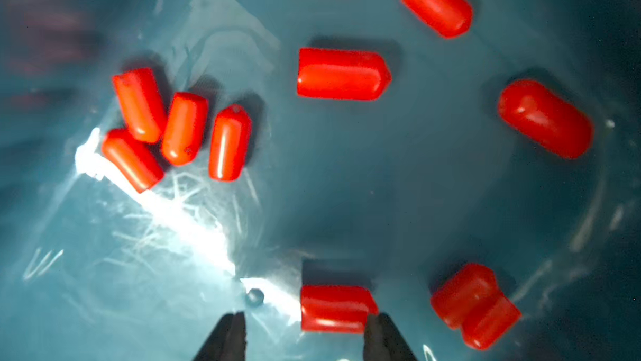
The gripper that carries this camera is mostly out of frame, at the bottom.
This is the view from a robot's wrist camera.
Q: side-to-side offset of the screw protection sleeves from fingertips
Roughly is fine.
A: right by 1 centimetre
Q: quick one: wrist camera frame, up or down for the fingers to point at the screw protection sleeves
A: up
